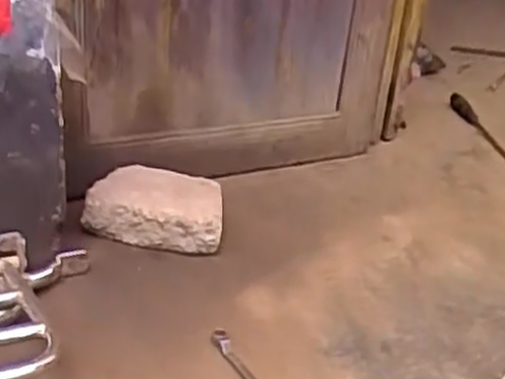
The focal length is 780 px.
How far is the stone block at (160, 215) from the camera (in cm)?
130.7
